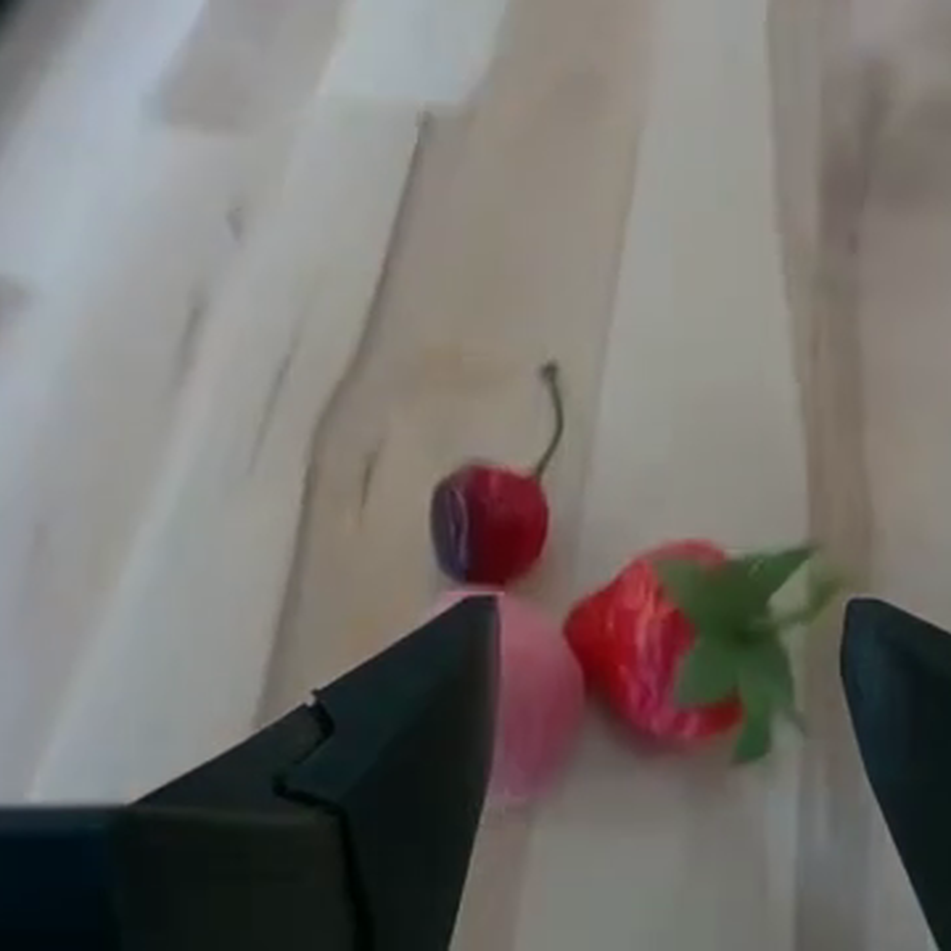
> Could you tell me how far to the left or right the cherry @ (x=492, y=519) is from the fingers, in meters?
About 0.028 meters left, I think.
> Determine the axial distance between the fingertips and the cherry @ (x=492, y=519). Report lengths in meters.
Approximately 0.042 meters.
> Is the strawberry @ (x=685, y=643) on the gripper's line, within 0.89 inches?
Yes.
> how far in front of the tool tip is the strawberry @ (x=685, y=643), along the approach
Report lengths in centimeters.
Looks like 1.8 centimeters.
